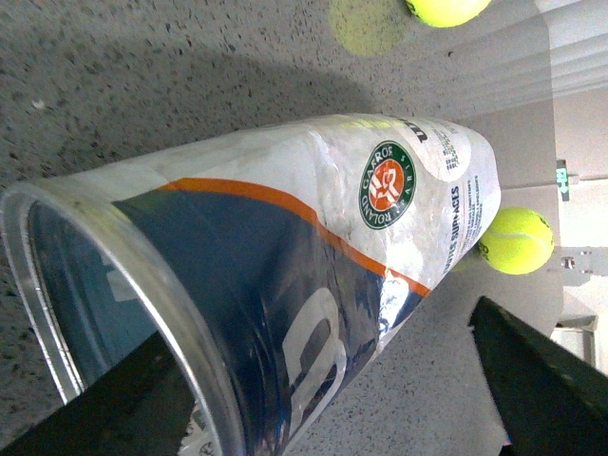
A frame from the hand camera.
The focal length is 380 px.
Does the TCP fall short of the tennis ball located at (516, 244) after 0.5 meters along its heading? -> no
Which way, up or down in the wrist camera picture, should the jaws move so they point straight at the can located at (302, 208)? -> up
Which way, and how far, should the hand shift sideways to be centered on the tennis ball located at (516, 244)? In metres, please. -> right by 0.192 meters
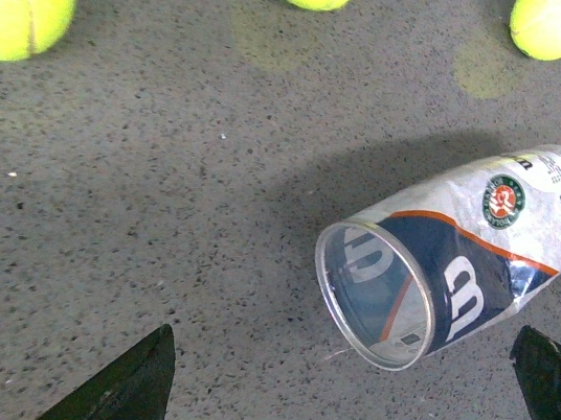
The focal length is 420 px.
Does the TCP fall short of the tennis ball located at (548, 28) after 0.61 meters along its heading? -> no
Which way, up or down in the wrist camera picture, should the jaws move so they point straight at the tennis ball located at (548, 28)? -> up
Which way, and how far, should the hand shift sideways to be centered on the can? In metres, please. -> right by 0.054 meters
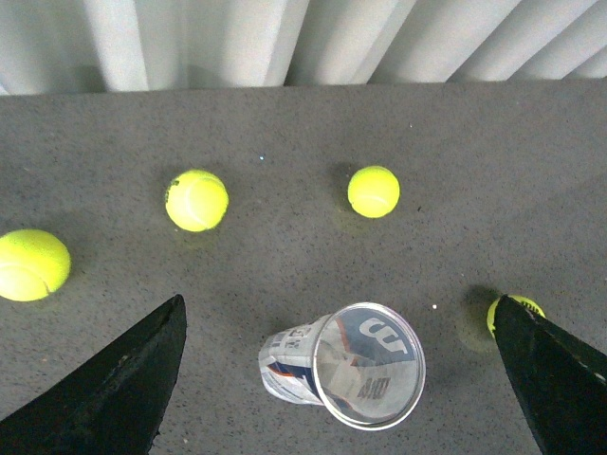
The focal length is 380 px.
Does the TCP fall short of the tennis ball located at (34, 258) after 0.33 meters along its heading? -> no
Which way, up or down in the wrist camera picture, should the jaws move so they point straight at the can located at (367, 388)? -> down
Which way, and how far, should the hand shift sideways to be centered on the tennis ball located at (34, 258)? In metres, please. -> left by 0.247 meters
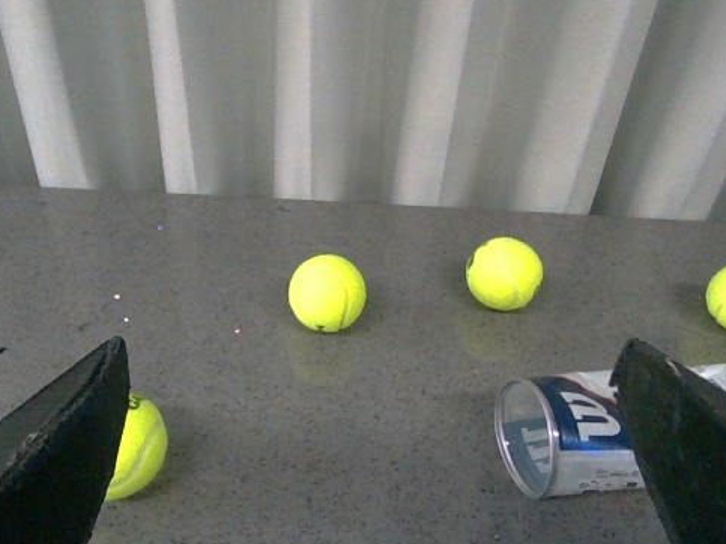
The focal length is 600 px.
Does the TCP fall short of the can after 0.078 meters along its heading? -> yes
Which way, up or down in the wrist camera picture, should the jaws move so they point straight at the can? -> down
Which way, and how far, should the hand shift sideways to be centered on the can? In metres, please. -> right by 0.141 meters
